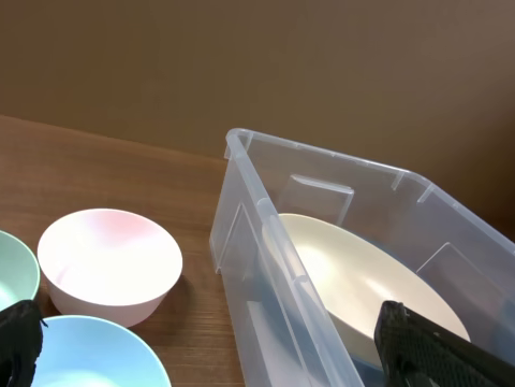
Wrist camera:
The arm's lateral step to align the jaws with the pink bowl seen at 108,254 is four inches left.
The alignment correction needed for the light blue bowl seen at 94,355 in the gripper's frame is three inches left and five inches down.
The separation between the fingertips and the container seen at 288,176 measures thirteen inches.
